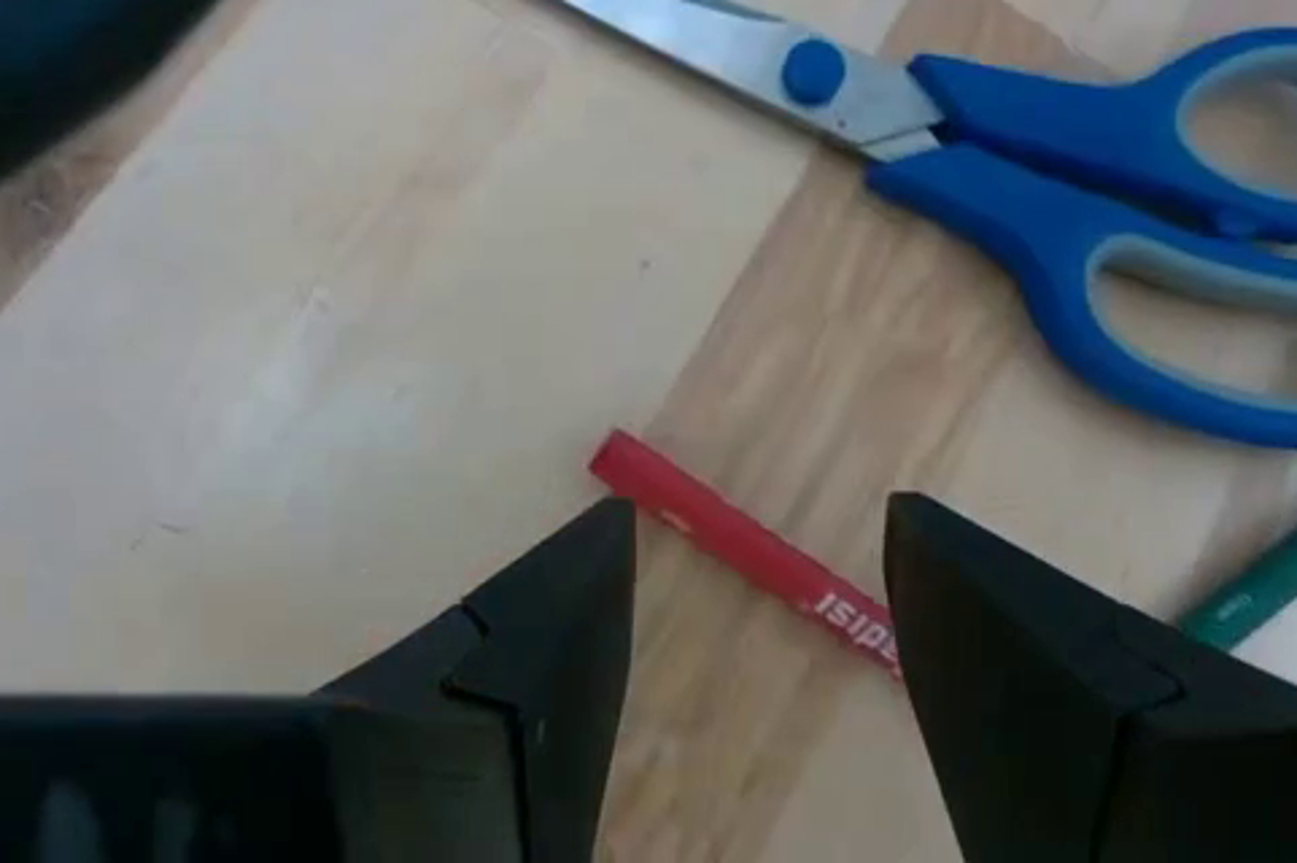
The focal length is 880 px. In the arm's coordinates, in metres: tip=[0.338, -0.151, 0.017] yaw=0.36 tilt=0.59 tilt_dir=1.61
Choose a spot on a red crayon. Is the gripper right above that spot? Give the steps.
Red crayon: at (748, 556)
Going straight down, the gripper lands at: (728, 542)
Error right in the image: about 0.003 m
Error up in the image: about -0.002 m
Image right, in the arm's axes = (cos(yaw), sin(yaw)) = (cos(0.36), sin(0.36)) = (0.936, 0.352)
Image up, in the arm's axes = (-sin(yaw), cos(yaw)) = (-0.352, 0.936)
Move = error right * image right + error up * image up = 0.003 * (0.936, 0.352) + (-0.002) * (-0.352, 0.936) = (0.004, -0.001) m
Target = tip + move = (0.338, -0.151) + (0.004, -0.001) = (0.342, -0.152) m
Distance to move = sqrt(0.004^2 + (-0.001)^2) = 0.004 m
Lined up (within 0.02 m)? 0.004 < 0.02, so yes
